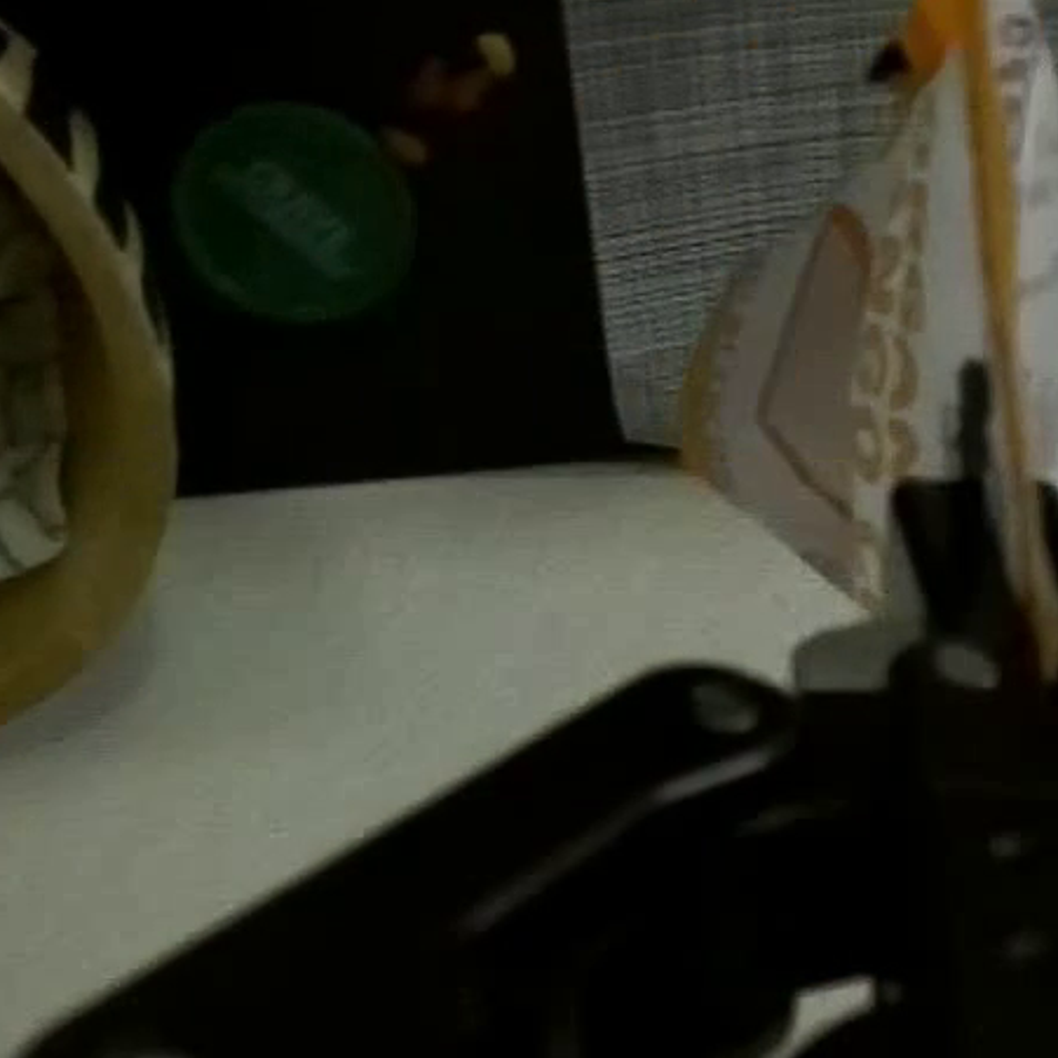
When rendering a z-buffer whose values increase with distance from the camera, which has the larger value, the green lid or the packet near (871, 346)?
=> the green lid
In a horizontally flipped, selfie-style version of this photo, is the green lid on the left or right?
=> right
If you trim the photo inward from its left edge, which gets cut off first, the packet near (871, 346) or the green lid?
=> the green lid
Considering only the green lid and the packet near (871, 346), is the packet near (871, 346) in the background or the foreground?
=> the foreground
